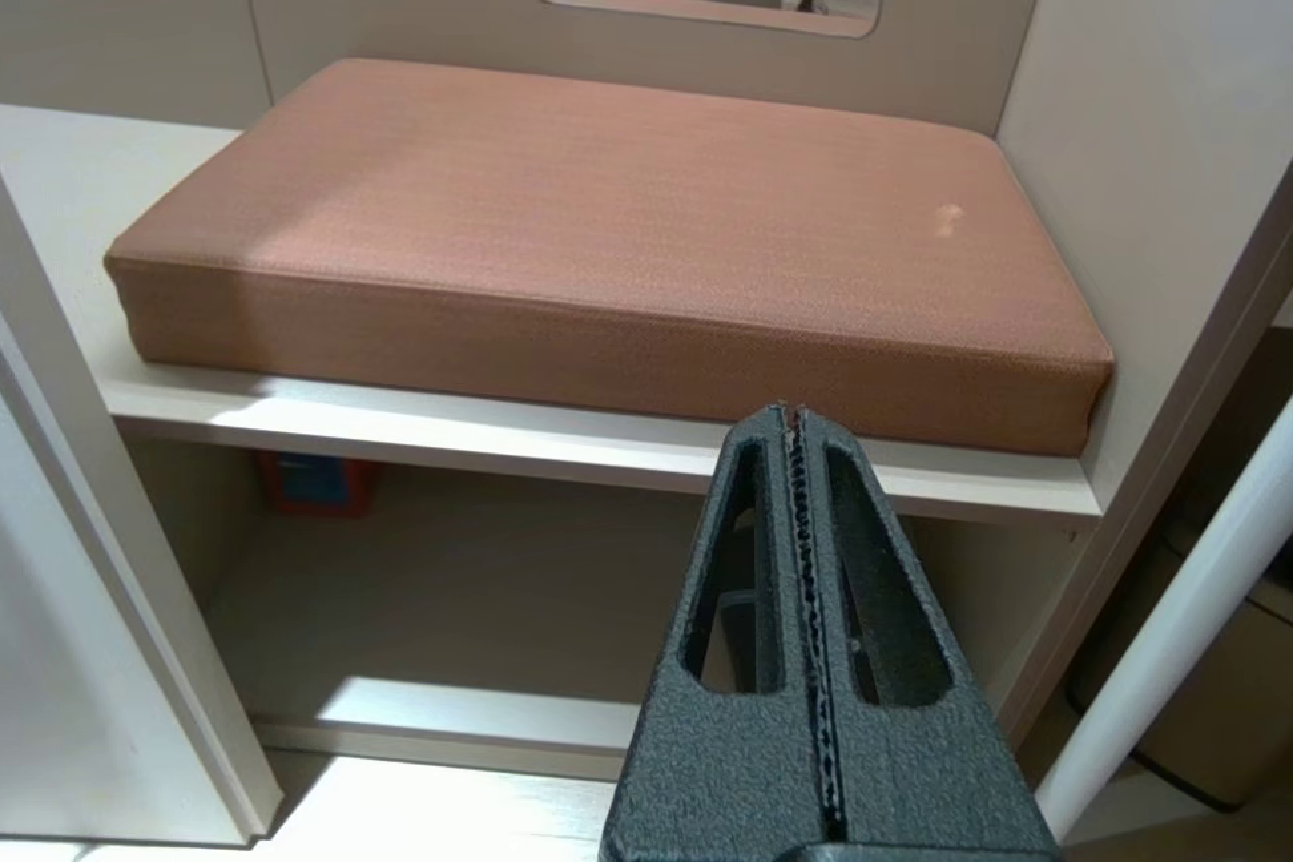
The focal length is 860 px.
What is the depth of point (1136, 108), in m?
0.587
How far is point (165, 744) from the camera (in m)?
0.656
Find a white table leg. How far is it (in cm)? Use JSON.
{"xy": [1285, 491], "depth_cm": 46.6}
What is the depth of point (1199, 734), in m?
0.831
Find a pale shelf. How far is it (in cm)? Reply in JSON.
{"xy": [515, 446], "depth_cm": 58.1}
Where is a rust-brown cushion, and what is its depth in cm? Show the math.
Pixel: (609, 226)
Edges: (161, 199), (1082, 297)
Size in the image = sqrt((1082 - 161)^2 + (297 - 199)^2) = 926 px
Physical size: about 66.1 cm
Depth = focal length * physical size / size in the image = 860 * 66.1 / 926 = 61.4 cm
